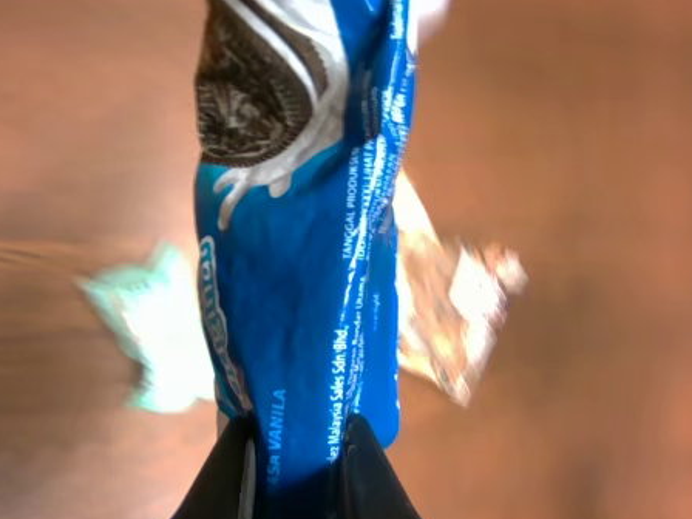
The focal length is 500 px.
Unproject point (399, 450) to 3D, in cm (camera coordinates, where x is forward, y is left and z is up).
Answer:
(49.7, -5.1, -18.7)

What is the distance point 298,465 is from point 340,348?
0.018m

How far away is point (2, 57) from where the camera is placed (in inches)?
14.39

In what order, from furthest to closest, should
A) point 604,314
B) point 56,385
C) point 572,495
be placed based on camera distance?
1. point 604,314
2. point 572,495
3. point 56,385

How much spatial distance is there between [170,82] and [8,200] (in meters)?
0.165

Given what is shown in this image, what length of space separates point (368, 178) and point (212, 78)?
3.2 cm

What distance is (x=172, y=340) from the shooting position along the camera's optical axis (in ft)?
1.224

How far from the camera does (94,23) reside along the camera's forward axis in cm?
39.8

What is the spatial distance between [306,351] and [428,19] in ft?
1.809

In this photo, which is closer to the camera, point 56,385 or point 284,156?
point 284,156

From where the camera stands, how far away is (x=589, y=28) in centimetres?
65.4

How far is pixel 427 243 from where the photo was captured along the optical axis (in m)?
0.527

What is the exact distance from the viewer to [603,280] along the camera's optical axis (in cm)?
63.3

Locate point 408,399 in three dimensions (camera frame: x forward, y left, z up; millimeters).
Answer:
(505, -60, -138)

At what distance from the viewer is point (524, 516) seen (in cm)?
55.9

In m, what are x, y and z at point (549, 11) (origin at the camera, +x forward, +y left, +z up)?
(0.626, -0.239, 0.295)

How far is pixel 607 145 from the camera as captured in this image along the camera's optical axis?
2.143 ft

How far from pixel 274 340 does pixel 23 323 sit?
372 mm

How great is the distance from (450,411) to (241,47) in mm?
501

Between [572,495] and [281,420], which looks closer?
[281,420]

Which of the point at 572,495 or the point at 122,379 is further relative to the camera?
the point at 572,495

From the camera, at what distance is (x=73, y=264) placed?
37.8cm

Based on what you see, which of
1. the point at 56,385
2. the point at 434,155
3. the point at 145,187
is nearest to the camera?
the point at 56,385
